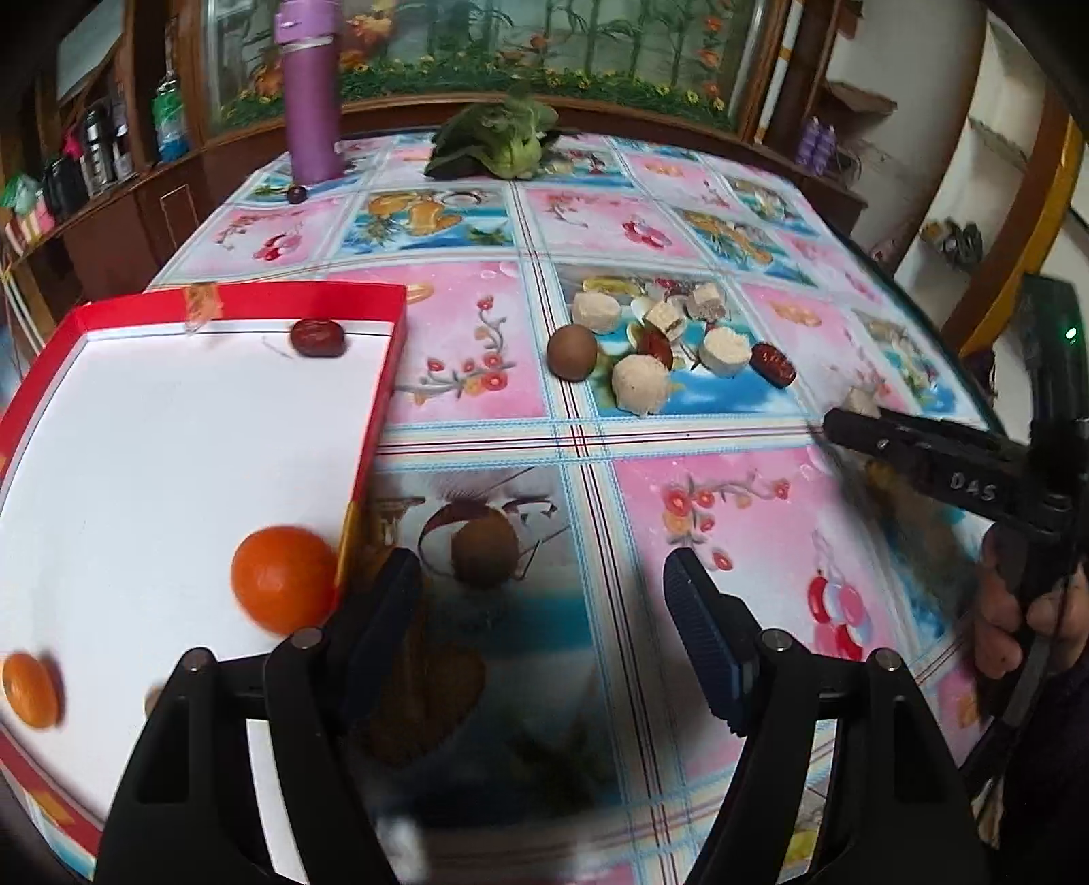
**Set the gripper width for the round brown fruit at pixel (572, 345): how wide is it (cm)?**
About 2.2 centimetres across.

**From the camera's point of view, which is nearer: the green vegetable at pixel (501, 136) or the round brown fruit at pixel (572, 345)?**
The round brown fruit, I think.

